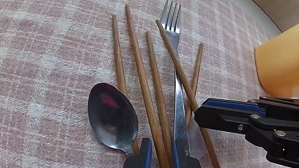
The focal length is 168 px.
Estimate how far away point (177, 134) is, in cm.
14.3
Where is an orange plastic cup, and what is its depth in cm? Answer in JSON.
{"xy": [285, 63], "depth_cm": 20.8}
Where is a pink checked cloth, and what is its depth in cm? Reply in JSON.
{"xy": [24, 52], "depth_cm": 9.9}
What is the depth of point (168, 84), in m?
0.16
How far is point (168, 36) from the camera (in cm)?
16.6
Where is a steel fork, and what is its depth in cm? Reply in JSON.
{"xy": [177, 81], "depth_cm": 15.8}
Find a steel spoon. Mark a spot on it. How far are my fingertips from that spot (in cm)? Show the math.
Where the fingertips would meet: at (160, 145), depth ≈ 13.1 cm
Steel spoon: at (112, 116), depth ≈ 11.5 cm
Ahead = object depth - fingertip depth = 11.5 - 13.1 = -1.6 cm
Right of the fingertips ≈ -3.3 cm
Down from the fingertips ≈ -2.4 cm
Straight-line distance = √(ahead² + right² + down²) = √((-1.6)² + (-3.3)² + (-2.4)²) = 4.4 cm
